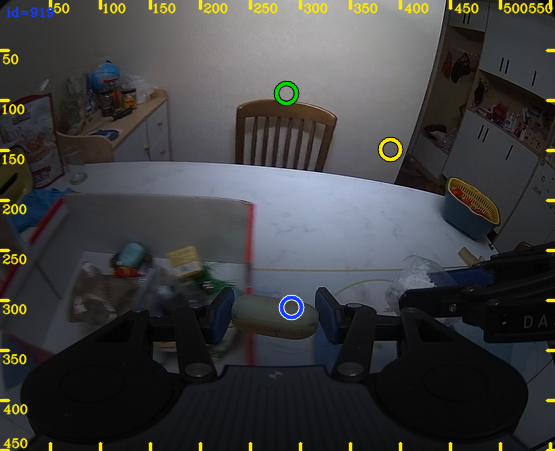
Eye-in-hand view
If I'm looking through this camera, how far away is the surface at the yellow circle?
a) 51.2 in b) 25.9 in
a
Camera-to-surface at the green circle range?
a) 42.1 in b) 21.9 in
a
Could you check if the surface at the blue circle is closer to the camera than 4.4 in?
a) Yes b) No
b
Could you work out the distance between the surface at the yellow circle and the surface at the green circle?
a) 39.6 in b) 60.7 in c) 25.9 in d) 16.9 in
c
